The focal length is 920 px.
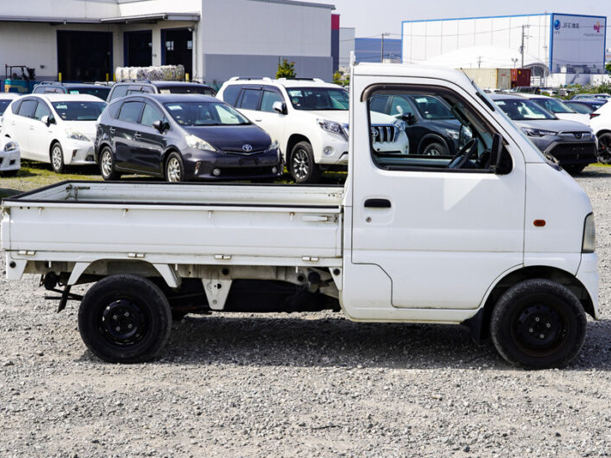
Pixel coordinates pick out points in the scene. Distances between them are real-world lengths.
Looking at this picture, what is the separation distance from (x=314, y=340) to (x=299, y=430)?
1.95 m

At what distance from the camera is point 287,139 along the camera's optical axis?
17.8 m

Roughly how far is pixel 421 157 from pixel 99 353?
9.31 ft

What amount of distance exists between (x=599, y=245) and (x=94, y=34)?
52.5 metres

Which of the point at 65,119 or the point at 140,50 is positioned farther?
the point at 140,50

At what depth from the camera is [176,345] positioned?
692 cm

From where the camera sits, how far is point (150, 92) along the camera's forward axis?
2057cm

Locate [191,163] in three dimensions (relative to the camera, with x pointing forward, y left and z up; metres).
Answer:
(15.38, 1.92, 1.11)

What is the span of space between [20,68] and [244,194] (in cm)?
5112

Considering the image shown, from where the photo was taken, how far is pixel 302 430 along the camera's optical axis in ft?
17.1

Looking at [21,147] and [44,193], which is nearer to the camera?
[44,193]

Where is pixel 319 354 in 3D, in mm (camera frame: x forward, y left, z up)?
(6715, -101, -924)

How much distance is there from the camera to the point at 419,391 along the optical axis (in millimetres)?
5897

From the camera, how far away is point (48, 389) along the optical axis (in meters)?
5.91

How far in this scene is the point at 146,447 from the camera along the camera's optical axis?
16.2ft

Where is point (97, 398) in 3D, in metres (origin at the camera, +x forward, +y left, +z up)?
(5.69, 1.30, -1.06)

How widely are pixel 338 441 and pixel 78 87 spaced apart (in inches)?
870

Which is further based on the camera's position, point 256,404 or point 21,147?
point 21,147

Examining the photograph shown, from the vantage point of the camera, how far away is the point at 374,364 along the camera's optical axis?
6.51m

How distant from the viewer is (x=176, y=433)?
514 centimetres

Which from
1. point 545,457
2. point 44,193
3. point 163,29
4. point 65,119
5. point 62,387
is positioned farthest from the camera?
point 163,29

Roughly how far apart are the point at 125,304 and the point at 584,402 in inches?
122

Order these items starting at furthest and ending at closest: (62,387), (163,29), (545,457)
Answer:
1. (163,29)
2. (62,387)
3. (545,457)
